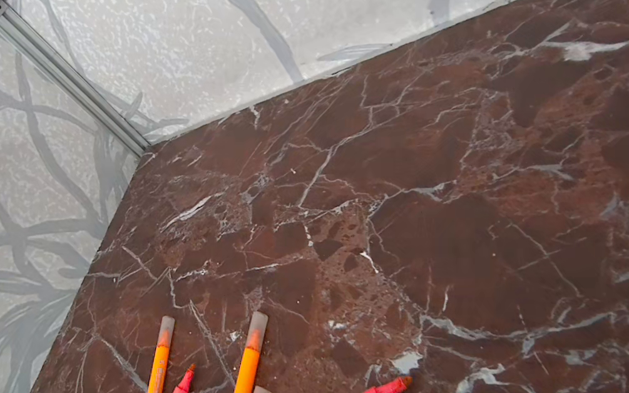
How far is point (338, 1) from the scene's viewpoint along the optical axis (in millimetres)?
581

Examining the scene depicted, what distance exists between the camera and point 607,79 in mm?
412

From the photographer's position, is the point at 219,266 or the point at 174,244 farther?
the point at 174,244

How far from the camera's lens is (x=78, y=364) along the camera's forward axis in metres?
0.530

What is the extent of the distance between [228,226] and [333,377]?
0.240m

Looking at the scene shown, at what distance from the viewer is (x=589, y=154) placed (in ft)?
1.248

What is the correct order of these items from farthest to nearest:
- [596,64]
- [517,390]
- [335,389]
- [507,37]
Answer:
1. [507,37]
2. [596,64]
3. [335,389]
4. [517,390]

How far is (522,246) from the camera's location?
1.187 feet

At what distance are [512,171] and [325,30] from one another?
32.2cm

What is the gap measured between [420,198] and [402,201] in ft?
0.054

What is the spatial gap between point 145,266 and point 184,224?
84 mm

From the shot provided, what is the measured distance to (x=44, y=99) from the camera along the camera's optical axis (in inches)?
27.18

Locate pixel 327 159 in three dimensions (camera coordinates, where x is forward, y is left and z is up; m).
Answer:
(0.522, -0.009, 0.041)

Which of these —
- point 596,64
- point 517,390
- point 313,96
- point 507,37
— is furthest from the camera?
point 313,96

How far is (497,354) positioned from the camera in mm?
326

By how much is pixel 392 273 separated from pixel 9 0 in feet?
2.414

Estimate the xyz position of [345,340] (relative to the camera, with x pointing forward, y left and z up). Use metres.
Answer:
(0.378, -0.021, -0.115)

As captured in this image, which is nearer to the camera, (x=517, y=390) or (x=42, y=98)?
(x=517, y=390)

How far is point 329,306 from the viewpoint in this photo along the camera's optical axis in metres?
0.405

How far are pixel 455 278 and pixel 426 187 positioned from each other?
0.093m

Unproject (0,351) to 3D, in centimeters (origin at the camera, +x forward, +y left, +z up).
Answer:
(57.3, 49.7, -23.6)

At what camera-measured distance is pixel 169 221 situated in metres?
0.619

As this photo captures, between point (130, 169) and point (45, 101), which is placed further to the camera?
point (130, 169)
